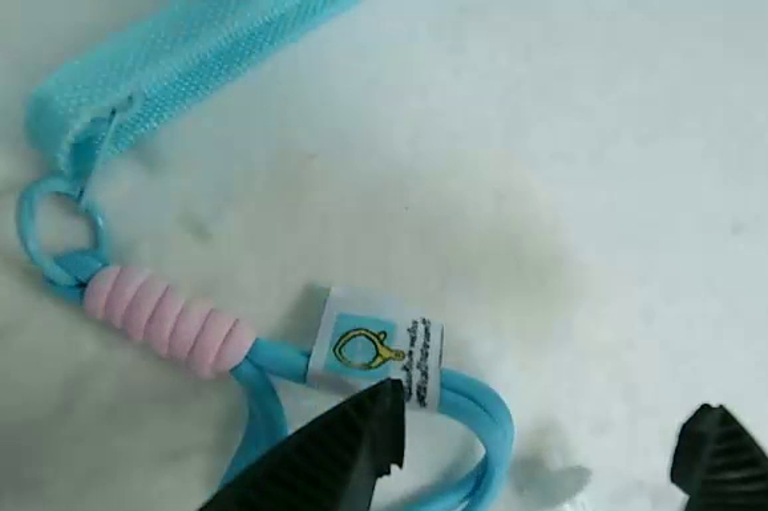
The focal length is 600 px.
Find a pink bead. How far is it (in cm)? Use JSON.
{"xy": [165, 321], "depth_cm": 14.8}
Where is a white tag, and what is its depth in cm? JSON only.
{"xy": [372, 349], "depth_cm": 16.2}
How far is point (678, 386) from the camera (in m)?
0.20
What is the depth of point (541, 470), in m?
0.18
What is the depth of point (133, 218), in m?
0.16
